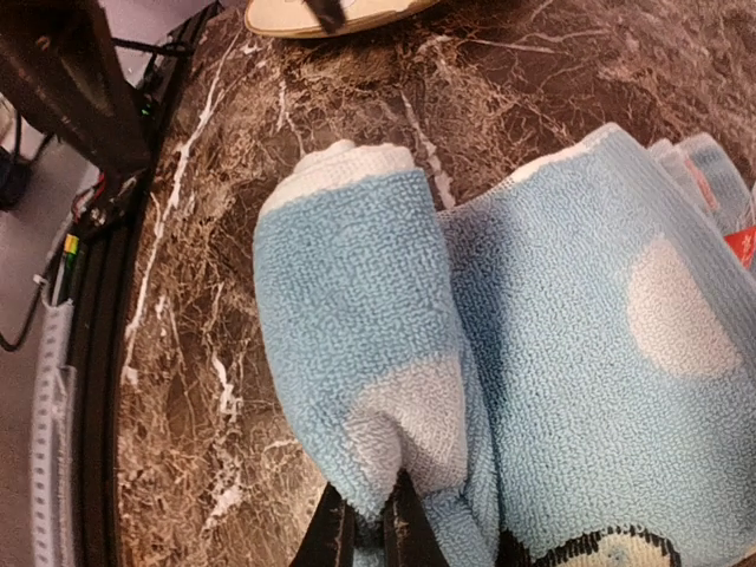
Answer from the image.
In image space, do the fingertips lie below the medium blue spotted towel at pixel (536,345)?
yes
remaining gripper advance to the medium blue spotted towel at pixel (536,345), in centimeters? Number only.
2.2
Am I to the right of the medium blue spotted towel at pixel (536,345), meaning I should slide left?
no
